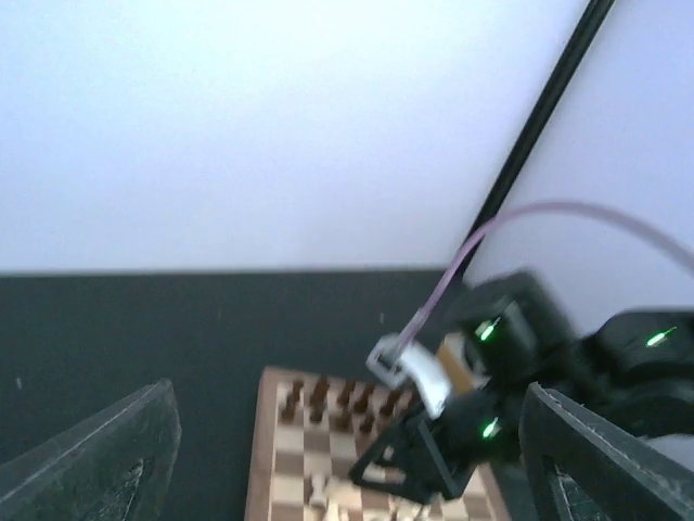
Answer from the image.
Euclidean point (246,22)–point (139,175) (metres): 0.258
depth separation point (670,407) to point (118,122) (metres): 0.309
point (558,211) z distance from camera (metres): 0.864
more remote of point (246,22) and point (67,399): point (246,22)
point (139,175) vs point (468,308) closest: point (468,308)
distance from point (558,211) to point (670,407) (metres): 0.692
